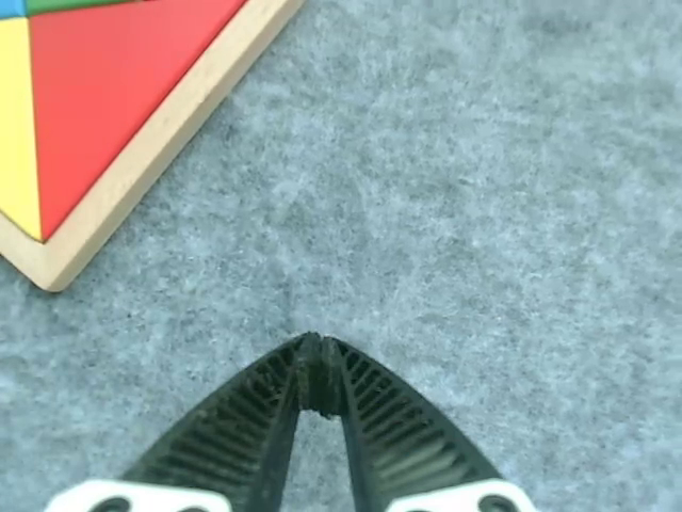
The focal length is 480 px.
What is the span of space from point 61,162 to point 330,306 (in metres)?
0.088

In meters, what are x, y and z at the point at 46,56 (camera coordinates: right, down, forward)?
(-0.091, -0.059, 0.142)

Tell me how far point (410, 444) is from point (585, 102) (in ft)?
0.375

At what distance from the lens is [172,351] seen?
143mm

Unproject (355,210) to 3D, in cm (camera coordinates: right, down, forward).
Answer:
(0.1, -1.4, 14.4)

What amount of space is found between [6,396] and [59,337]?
2.3cm

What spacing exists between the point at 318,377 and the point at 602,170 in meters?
0.102

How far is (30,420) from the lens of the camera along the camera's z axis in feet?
0.468

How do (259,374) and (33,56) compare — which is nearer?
(259,374)

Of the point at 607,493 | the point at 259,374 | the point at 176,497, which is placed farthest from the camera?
the point at 607,493

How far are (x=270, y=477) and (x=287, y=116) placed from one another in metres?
0.103

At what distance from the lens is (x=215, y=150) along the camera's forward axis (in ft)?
0.486

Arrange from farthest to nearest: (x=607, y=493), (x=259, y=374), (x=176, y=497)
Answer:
(x=607, y=493)
(x=259, y=374)
(x=176, y=497)

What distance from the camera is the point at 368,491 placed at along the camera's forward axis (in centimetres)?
7.9

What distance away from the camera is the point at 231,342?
0.143 metres

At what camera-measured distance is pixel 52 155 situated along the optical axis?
0.458 feet

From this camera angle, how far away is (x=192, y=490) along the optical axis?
0.076 m

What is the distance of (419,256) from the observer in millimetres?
142

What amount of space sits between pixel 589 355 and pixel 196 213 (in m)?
0.123

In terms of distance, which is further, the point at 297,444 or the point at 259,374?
the point at 297,444

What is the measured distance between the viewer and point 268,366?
112 millimetres

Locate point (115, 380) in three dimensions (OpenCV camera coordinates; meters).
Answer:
(-0.070, 0.037, 0.143)

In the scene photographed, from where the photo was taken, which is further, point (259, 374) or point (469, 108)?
point (469, 108)
